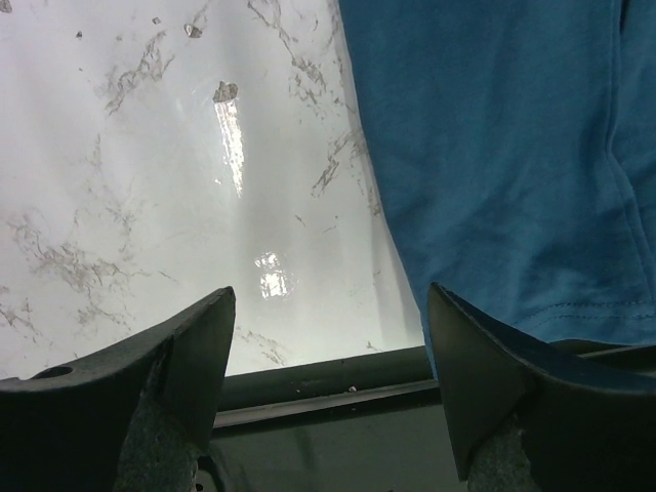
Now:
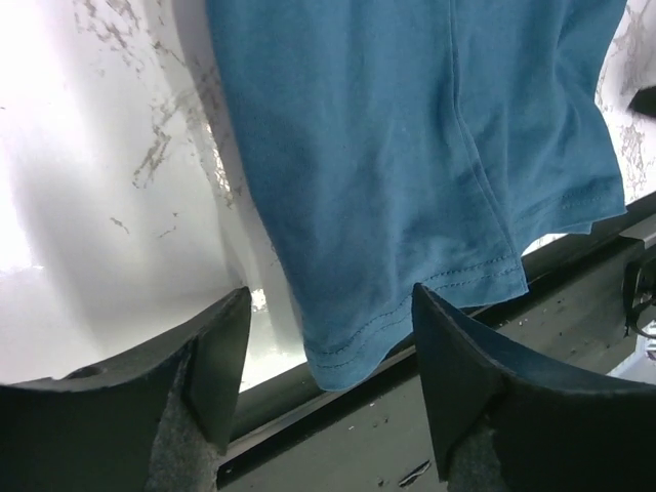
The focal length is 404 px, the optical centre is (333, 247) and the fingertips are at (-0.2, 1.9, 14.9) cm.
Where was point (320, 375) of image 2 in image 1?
[431, 360]
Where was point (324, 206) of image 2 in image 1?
[444, 230]
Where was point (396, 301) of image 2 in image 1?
[510, 319]
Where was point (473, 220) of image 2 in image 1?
[612, 259]
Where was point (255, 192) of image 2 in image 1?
[386, 211]
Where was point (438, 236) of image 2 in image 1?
[567, 268]
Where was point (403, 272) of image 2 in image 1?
[525, 294]
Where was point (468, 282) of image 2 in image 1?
[595, 317]
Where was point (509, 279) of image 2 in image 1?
[642, 325]
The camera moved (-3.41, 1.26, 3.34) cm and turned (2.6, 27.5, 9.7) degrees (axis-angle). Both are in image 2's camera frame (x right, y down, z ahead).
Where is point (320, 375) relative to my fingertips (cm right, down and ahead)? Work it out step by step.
In image 1: (431, 360)
Lens distortion: small
Without the rotation = (431, 360) rotated by (-2.6, -27.5, -9.7) degrees = (254, 377)
Parallax in x = 254 − 320 = -66 px
Pixels from centre = 254 − 333 = -79 px
Depth = (focal length × move right − pixels from centre × move ahead) / parallax = (404 × (-3.41) − (-79) × 3.34) / (-66) = (-1377.64 − (-263.86)) / (-66) = -1113.78 / (-66) = 16.9 cm
Right of the camera = (x − centre x) × depth / focal length = (320 − 333) × 16.9 / 404 = -0.5 cm
Down from the camera = (y − centre y) × depth / focal length = (375 − 247) × 16.9 / 404 = 5.4 cm
Offset = (right, down, depth) − fingertips = (-0.5, 5.4, 16.9) − (-0.2, 1.9, 14.9) = (-0.3, 3.5, 2.0) cm
Would the fingertips close on that exact spot? no
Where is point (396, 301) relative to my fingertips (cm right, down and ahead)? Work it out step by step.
In image 1: (510, 319)
Lens distortion: small
Without the rotation = (510, 319) rotated by (-2.6, -27.5, -9.7) degrees = (317, 318)
Parallax in x = 317 − 396 = -79 px
Pixels from centre = 317 − 333 = -16 px
Depth = (focal length × move right − pixels from centre × move ahead) / parallax = (404 × (-3.41) − (-16) × 3.34) / (-79) = (-1377.64 − (-53.44)) / (-79) = -1324.2 / (-79) = 16.8 cm
Right of the camera = (x − centre x) × depth / focal length = (396 − 333) × 16.8 / 404 = 2.6 cm
Down from the camera = (y − centre y) × depth / focal length = (301 − 247) × 16.8 / 404 = 2.2 cm
Offset = (right, down, depth) − fingertips = (2.6, 2.2, 16.8) − (-0.2, 1.9, 14.9) = (2.8, 0.3, 1.9) cm
Would the fingertips close on that exact spot? maybe
